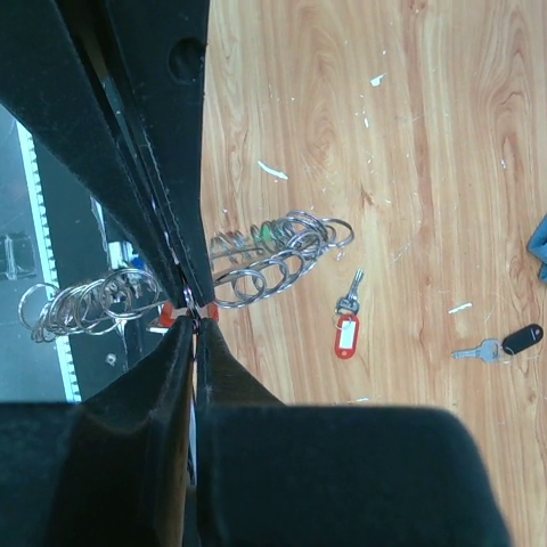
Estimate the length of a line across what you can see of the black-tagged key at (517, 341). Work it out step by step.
Actual size ≈ 5.0 cm
Endpoints: (502, 349), (543, 329)
Apparent size = √((543 - 502)² + (349 - 329)²) = 46 px
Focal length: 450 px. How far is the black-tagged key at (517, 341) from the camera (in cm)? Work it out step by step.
Depth = focal length · actual size / apparent size = 450 · 5.0 / 46 = 48.9 cm
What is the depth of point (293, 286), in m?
0.460
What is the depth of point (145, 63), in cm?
8.4
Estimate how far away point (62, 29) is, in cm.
7.3
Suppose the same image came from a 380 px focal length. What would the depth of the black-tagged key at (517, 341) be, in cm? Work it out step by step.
Depth = focal length · actual size / apparent size = 380 · 5.0 / 46 = 41.3 cm
